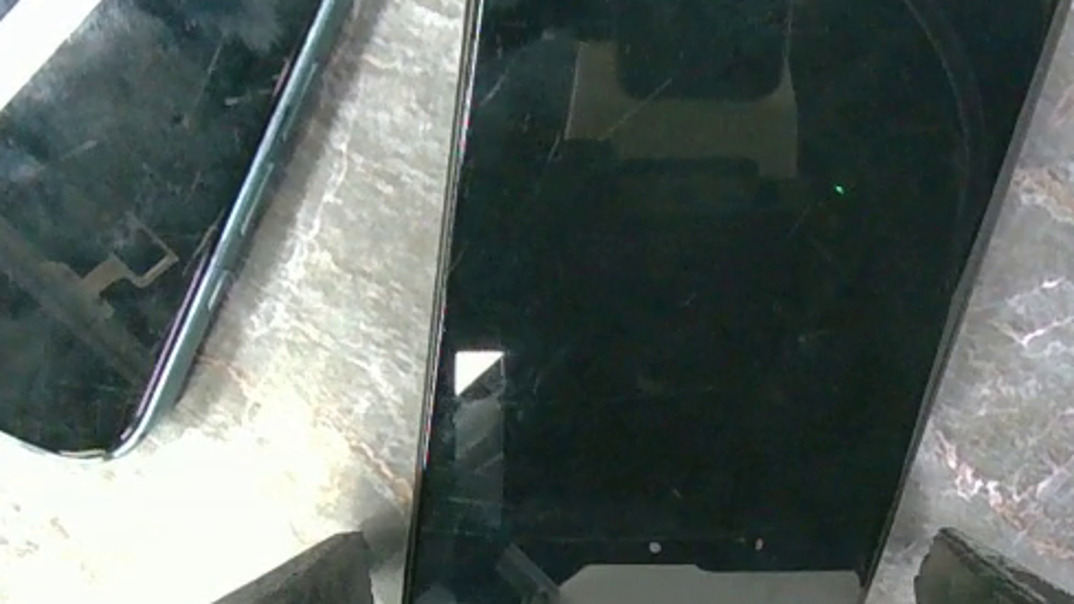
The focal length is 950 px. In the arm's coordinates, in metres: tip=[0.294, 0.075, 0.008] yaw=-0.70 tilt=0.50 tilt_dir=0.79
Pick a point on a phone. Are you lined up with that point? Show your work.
Phone: at (752, 80)
Spot straight below the gripper: (644, 547)
Offset right in the picture ≈ 0.014 m
Offset up in the picture ≈ 0.069 m
Picture right, in the arm's axes = (cos(yaw), sin(yaw)) = (cos(-0.70), sin(-0.70)) = (0.765, -0.644)
Picture up, in the arm's axes = (-sin(yaw), cos(yaw)) = (0.644, 0.765)
Move = offset right × picture right + offset up × picture up = 0.014 × (0.765, -0.644) + 0.069 × (0.644, 0.765) = (0.055, 0.044) m
Target = tip + move = (0.294, 0.075) + (0.055, 0.044) = (0.349, 0.119) m
Distance to move = √(0.055² + 0.044²) = 0.070 m
Lined up (within 0.02 m)? 0.070 ≥ 0.02, so no
